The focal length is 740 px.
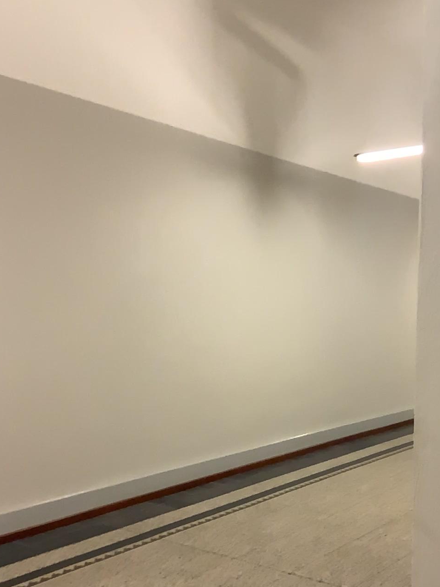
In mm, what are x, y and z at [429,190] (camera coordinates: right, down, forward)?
(437, -215, 1537)

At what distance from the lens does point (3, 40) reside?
4.91 metres

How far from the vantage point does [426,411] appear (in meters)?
1.50

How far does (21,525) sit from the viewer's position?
4.84m

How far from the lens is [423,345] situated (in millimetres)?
1525

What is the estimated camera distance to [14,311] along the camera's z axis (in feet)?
16.1

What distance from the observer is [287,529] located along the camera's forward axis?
489cm

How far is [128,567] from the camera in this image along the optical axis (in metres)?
4.19

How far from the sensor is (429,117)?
154 centimetres

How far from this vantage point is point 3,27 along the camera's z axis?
16.1ft

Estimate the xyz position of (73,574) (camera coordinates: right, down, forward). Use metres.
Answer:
(-0.82, 1.57, 4.09)

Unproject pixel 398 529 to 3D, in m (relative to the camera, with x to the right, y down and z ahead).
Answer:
(1.20, 1.59, 4.84)
